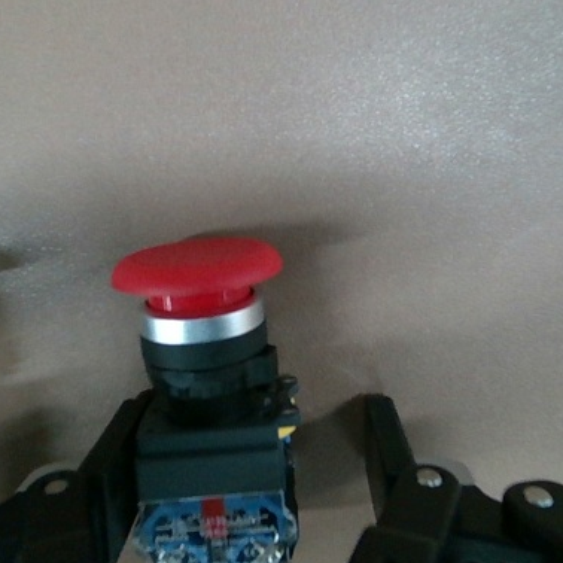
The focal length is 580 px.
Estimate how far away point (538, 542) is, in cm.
9.5
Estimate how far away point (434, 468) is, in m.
0.114
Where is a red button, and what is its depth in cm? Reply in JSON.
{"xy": [194, 277], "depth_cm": 12.8}
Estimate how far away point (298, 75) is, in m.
0.152
